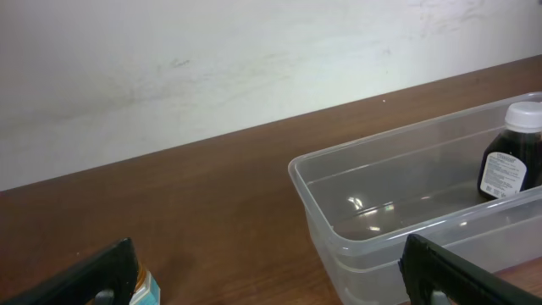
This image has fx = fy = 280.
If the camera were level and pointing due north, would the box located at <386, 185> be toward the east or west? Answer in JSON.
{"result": "east"}
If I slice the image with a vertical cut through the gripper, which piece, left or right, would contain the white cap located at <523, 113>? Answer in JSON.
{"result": "right"}
